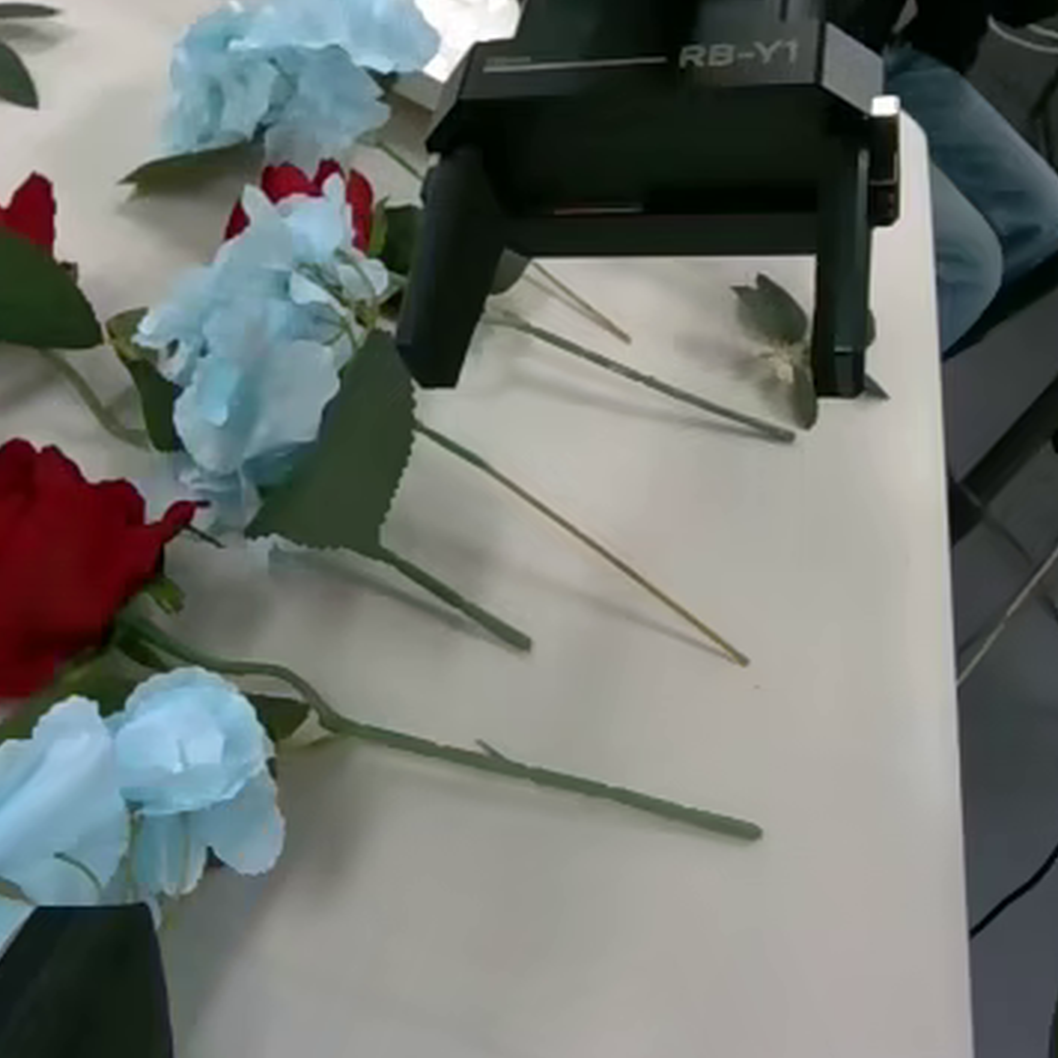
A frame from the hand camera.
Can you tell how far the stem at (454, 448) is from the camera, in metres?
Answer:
About 0.542m.
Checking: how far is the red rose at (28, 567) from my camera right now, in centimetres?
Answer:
Estimated at 35.0cm.
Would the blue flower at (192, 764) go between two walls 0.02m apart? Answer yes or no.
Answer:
no
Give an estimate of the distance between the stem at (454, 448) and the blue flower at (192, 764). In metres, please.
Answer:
Estimated: 0.248m.
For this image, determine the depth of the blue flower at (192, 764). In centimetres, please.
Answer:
30.5cm.
